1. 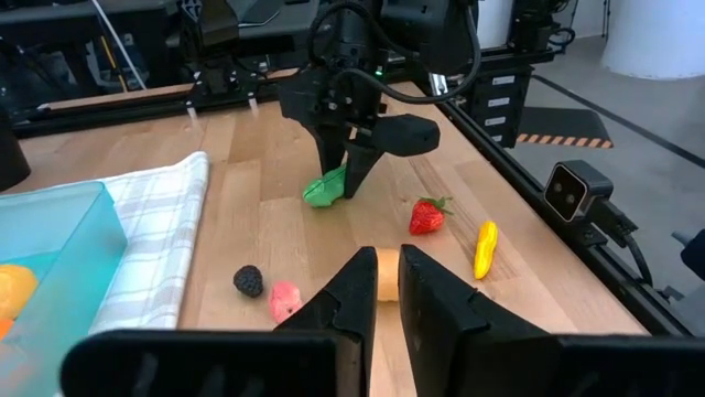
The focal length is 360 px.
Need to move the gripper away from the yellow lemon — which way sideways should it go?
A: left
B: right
B: right
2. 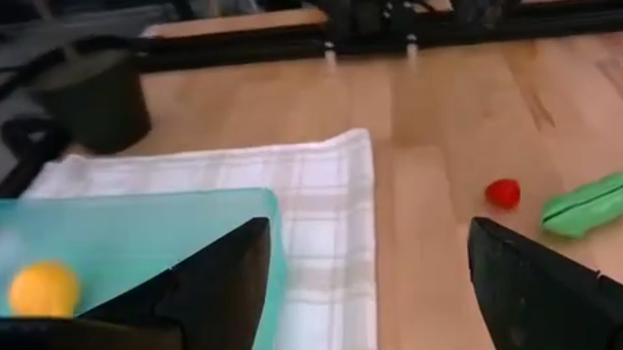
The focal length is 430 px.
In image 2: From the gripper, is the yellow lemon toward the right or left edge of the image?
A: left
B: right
A: left
